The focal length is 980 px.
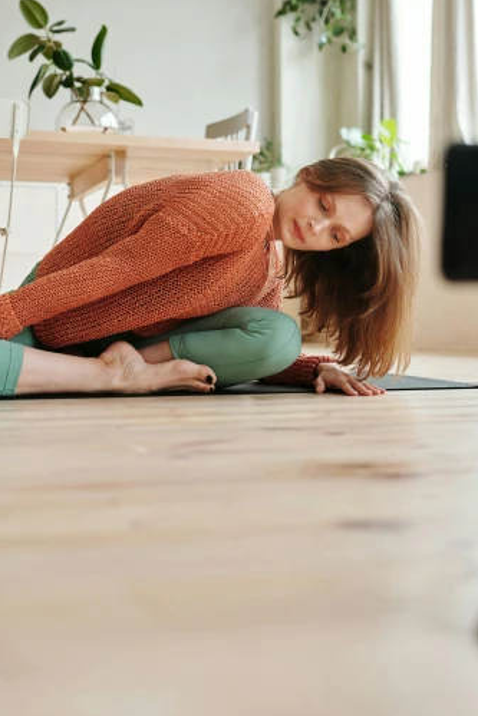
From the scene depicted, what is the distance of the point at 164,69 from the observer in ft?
17.6

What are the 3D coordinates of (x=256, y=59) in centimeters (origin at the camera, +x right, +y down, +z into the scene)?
(10, -169, 550)

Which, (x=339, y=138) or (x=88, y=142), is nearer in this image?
(x=88, y=142)

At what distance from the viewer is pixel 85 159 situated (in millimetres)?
3150

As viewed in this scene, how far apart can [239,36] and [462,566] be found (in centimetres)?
523

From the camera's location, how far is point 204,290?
1727 mm

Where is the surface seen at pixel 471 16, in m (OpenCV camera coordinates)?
(1.02, -1.50, 4.27)

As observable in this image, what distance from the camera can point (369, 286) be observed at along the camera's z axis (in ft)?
5.63

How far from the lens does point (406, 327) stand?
5.65 feet

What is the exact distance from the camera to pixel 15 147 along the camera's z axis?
2855mm

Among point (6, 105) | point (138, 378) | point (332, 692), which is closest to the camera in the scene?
point (332, 692)

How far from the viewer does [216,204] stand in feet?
5.28

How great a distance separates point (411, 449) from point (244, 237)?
63cm

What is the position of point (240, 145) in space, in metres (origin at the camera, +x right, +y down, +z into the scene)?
(0.00, -0.64, 2.94)

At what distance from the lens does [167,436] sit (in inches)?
47.7

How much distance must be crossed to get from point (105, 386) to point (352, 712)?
1.40 m

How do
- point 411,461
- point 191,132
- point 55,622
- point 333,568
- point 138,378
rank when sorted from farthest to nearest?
1. point 191,132
2. point 138,378
3. point 411,461
4. point 333,568
5. point 55,622

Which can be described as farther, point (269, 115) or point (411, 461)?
point (269, 115)

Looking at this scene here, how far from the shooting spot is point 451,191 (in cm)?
45

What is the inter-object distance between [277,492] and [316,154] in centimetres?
486

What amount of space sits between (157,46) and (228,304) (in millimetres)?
3887

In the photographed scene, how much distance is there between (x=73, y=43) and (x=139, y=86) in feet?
1.36

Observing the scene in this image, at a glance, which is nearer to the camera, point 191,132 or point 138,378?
point 138,378
